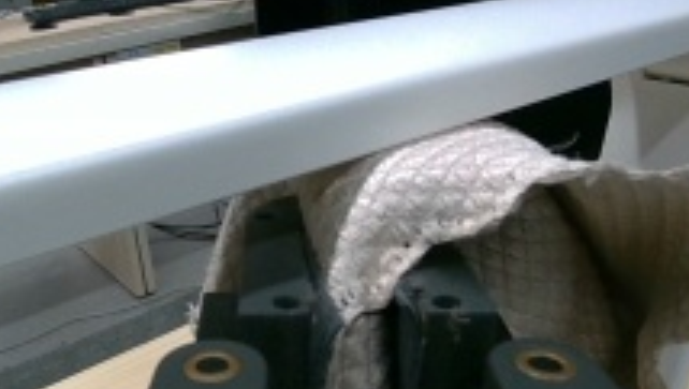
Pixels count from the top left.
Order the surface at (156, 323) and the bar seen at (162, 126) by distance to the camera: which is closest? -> the bar seen at (162, 126)
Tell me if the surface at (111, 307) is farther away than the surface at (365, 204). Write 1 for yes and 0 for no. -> 1
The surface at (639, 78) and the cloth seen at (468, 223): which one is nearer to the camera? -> the cloth seen at (468, 223)
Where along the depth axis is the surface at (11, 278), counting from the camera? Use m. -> 2.06 metres
